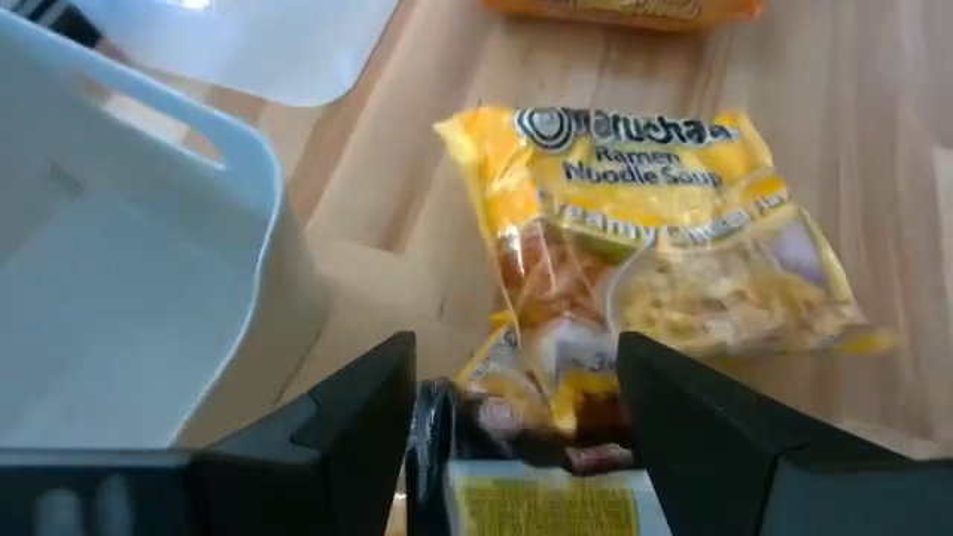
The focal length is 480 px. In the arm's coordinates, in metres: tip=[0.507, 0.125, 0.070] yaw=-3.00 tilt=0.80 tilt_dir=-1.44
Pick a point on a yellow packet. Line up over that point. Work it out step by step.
Yellow packet: at (655, 261)
Spot straight below the gripper: (515, 387)
Offset right in the picture ≈ 0.046 m
Offset up in the picture ≈ 0.038 m
Picture right, in the arm's axes = (cos(yaw), sin(yaw)) = (cos(-3.00), sin(-3.00)) = (-0.990, -0.141)
Picture up, in the arm's axes = (-sin(yaw), cos(yaw)) = (0.141, -0.990)
Move = offset right × picture right + offset up × picture up = 0.046 × (-0.990, -0.141) + 0.038 × (0.141, -0.990) = (-0.040, -0.044) m
New position = tip + move = (0.507, 0.125) + (-0.040, -0.044) = (0.467, 0.081) m
Length of the move = √((-0.040)² + (-0.044)²) = 0.059 m
Lined up already (within 0.02 m)? 0.059 ≥ 0.02, so no
